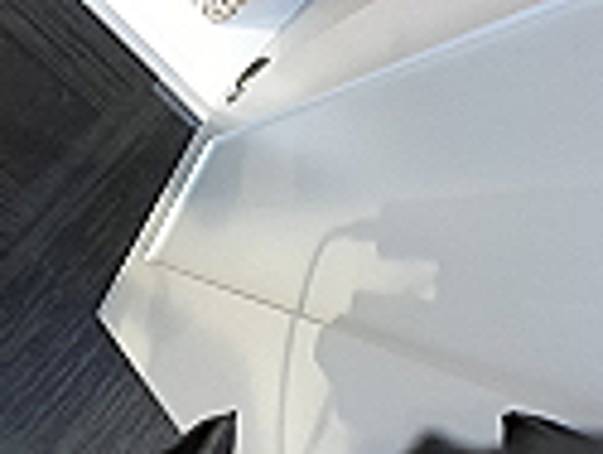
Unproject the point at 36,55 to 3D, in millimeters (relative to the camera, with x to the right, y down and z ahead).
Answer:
(-417, -269, 656)

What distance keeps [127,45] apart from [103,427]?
0.666m

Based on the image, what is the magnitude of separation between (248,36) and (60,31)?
0.306m

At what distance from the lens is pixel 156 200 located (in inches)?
30.00

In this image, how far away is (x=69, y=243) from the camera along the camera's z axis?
693 mm

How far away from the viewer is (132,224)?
744 mm

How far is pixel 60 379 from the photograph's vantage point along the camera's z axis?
2.258ft

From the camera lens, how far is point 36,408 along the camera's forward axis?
0.670 m

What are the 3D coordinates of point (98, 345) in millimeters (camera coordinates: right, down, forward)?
(-350, 204, 718)

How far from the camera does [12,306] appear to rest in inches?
25.72

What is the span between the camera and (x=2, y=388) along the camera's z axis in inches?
25.46

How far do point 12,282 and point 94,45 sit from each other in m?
0.408

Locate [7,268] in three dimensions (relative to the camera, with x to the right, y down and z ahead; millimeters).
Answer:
(-460, 64, 648)

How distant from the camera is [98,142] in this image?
70.8 centimetres

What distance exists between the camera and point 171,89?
77.2cm

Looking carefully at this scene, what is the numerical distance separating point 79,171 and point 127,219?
0.362 feet

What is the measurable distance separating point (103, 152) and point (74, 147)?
4.4cm

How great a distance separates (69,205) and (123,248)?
0.366 ft
